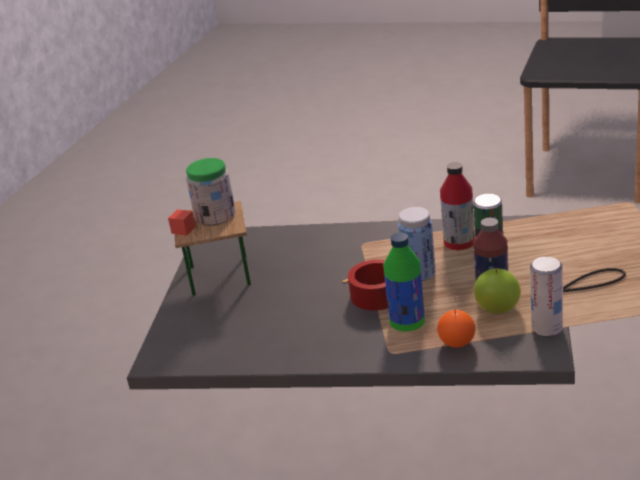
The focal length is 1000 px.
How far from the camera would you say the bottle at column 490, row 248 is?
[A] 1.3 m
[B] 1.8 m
B
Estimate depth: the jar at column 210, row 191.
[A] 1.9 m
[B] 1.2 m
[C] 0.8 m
A
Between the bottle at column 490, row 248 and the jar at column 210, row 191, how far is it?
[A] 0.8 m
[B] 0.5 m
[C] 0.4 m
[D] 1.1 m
B
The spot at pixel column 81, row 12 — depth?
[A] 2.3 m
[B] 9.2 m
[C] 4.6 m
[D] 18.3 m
C
